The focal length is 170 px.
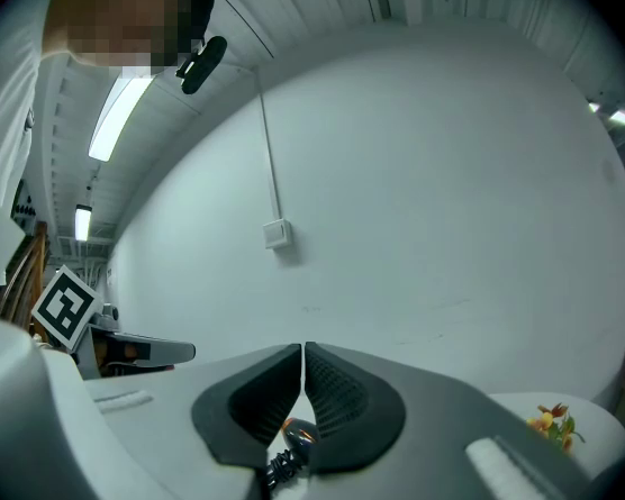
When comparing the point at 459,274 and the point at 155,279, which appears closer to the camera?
the point at 459,274

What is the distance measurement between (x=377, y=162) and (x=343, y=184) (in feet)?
0.43

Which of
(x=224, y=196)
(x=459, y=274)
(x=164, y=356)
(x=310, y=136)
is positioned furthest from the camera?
(x=224, y=196)

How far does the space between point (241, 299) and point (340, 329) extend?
40.3 centimetres

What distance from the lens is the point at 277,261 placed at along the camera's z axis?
58.9 cm

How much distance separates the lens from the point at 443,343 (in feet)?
1.25

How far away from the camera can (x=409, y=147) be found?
46.4 centimetres

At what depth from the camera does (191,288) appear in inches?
30.27

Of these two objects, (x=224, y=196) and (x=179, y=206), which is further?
(x=179, y=206)

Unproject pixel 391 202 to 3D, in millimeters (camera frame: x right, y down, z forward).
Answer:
(234, -140, 474)

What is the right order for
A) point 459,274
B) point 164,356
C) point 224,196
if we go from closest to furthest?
point 164,356, point 459,274, point 224,196

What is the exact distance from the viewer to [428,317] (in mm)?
407

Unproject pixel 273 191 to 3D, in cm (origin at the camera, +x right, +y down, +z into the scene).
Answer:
(-14.5, -22.3, 61.7)

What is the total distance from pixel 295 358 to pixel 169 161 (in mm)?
1750

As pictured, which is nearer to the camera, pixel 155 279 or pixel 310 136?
pixel 310 136

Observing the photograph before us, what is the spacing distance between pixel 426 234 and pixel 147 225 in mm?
1906

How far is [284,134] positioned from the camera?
0.63m

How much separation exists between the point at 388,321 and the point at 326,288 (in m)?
0.21

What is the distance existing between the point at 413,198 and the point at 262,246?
1.728ft

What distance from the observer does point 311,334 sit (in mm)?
519

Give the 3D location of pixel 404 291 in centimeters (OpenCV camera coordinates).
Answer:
(25.8, 11.4, 44.0)

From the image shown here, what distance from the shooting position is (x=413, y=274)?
436 mm

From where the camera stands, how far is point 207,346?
27.42 inches
